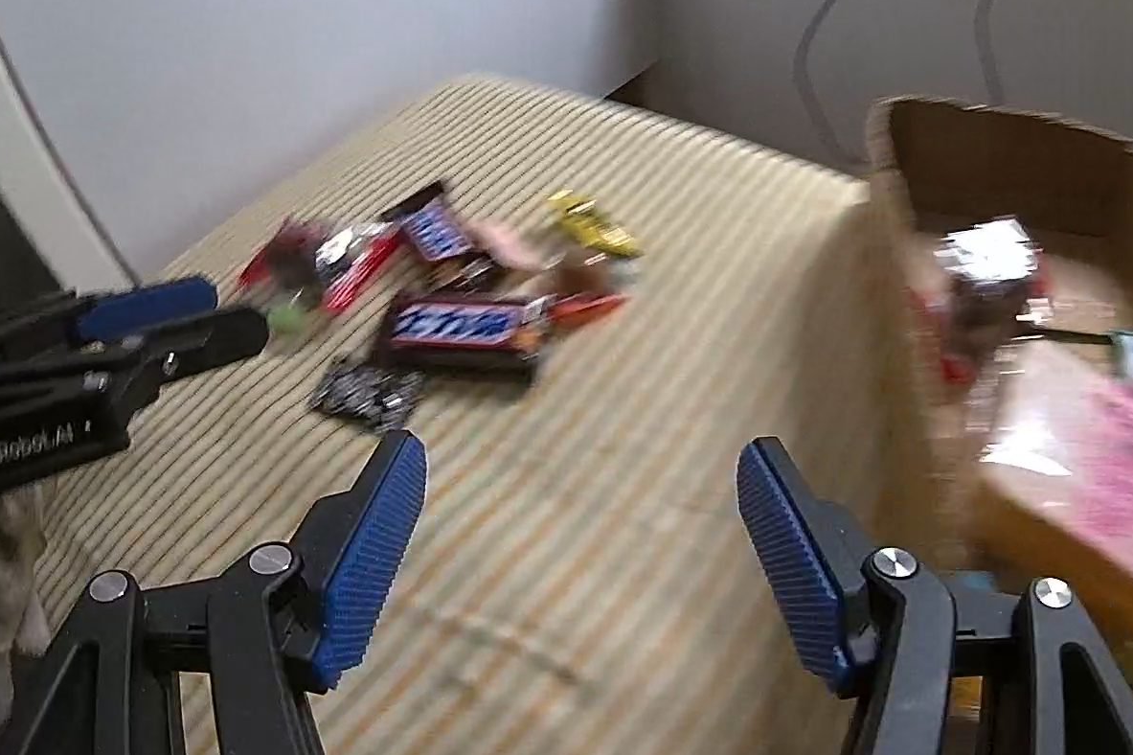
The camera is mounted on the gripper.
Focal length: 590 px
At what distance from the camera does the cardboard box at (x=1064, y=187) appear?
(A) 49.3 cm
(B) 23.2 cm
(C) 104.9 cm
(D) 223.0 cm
B
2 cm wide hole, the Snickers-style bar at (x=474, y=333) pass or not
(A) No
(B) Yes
A
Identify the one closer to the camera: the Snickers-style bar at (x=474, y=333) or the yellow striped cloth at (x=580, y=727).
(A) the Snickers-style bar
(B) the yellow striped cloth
B
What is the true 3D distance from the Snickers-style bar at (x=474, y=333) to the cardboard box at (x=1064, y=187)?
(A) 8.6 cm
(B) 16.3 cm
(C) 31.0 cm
C
